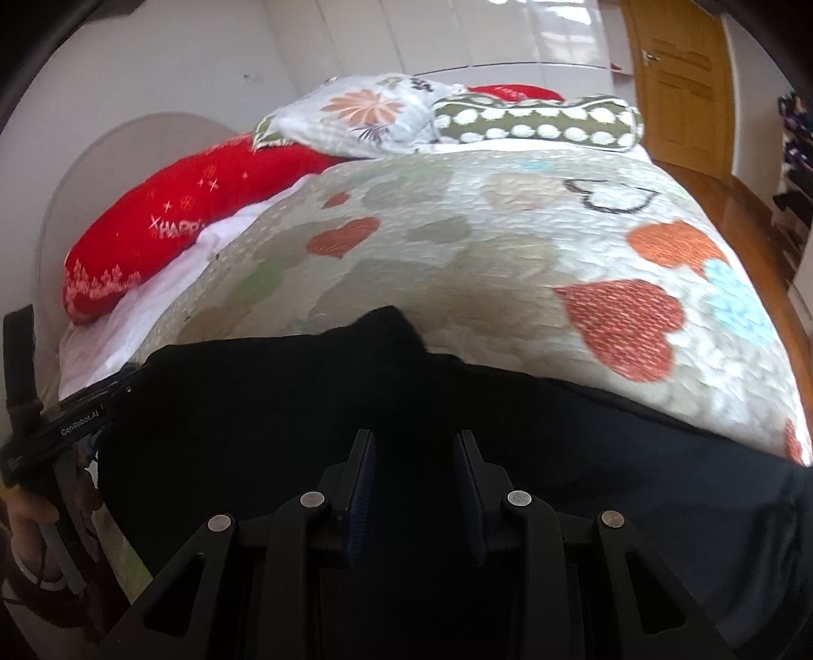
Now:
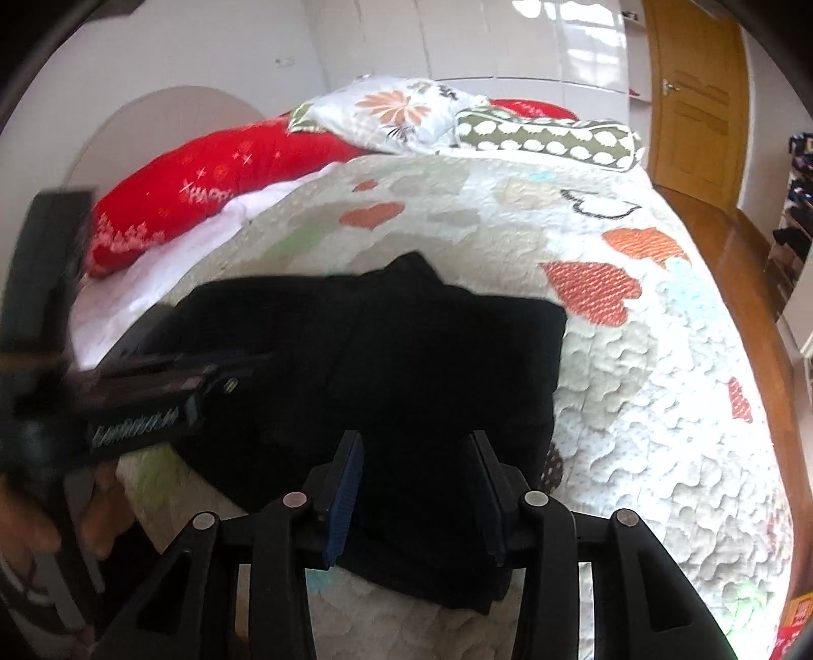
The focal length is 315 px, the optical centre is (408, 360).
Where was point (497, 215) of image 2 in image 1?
[492, 221]
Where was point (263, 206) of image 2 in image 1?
[233, 235]
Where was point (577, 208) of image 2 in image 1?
[587, 203]
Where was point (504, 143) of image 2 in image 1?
[490, 132]
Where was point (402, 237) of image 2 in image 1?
[376, 265]
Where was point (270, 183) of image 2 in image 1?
[241, 207]
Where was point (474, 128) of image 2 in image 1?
[454, 119]
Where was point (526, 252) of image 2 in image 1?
[534, 274]
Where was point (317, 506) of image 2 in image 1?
on the gripper
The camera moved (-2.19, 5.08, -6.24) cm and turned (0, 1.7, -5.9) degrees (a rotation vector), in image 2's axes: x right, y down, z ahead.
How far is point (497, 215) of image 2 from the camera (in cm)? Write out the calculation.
Same point in image 1: (492, 221)
Lens distortion: too large to triangulate
Estimated depth ~ 34.6 cm
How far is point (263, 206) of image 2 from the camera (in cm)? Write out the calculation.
Same point in image 1: (233, 235)
Lens distortion: too large to triangulate
Estimated depth ~ 57.2 cm
